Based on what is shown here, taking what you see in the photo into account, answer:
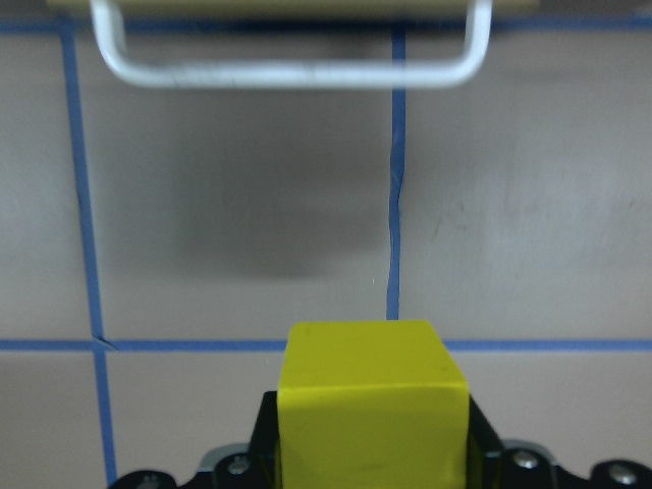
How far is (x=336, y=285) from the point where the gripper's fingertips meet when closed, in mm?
216

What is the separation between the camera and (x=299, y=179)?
36.0 centimetres

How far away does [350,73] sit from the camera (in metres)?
0.204

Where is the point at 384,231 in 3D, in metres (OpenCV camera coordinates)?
(0.043, -0.011, 0.367)

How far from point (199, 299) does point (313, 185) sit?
12.8 centimetres

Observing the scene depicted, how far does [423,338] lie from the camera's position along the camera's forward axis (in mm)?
151

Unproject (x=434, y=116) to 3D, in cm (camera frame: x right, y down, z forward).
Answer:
(7.9, -9.7, 35.2)

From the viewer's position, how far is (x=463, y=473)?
0.418ft

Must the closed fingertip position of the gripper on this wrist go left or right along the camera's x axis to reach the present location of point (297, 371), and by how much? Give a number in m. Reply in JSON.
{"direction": "left", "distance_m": 0.021}

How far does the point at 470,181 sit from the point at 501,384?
0.169 metres

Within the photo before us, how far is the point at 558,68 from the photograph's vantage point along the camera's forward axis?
34.5 centimetres

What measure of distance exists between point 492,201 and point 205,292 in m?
0.235

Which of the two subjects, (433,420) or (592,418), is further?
(592,418)

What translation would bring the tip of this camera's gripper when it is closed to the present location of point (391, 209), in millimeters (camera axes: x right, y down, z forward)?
(36, -86, 204)

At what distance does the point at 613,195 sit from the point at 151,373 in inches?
15.43

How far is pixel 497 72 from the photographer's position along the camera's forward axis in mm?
346

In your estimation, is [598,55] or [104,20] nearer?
[104,20]

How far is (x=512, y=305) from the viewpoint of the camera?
0.376 metres

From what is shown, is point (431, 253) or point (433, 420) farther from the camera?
point (431, 253)

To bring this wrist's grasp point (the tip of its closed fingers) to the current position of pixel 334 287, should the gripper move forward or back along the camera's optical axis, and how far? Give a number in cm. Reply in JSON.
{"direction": "forward", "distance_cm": 21.5}

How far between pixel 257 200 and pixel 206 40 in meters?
0.121

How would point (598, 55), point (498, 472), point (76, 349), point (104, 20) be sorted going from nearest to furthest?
1. point (498, 472)
2. point (104, 20)
3. point (598, 55)
4. point (76, 349)

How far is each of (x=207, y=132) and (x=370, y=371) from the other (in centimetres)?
27.5

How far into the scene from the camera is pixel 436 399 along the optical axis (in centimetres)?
12.3

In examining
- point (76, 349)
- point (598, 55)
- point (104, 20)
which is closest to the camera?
point (104, 20)

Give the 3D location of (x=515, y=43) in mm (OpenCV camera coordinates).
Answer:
(136, -147, 342)

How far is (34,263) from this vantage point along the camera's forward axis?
372mm
